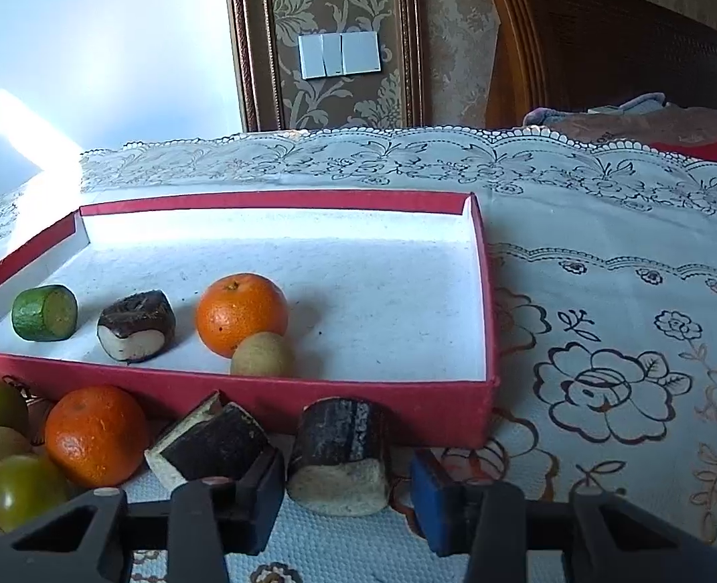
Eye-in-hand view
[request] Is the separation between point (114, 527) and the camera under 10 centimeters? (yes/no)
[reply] yes
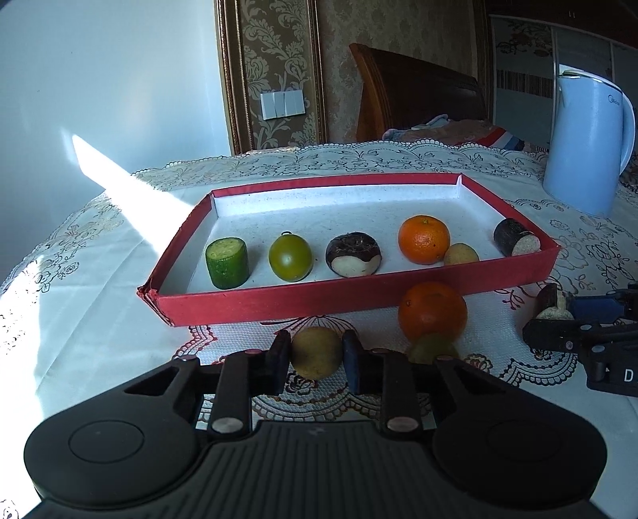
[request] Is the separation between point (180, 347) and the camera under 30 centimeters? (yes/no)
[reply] yes
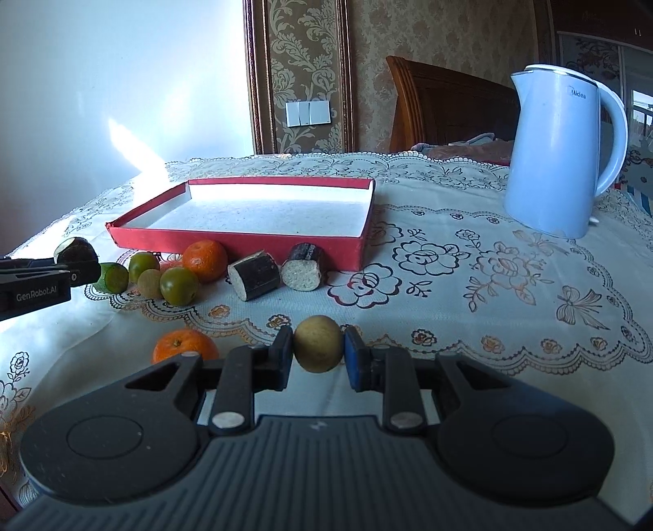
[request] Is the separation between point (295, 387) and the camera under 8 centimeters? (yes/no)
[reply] no
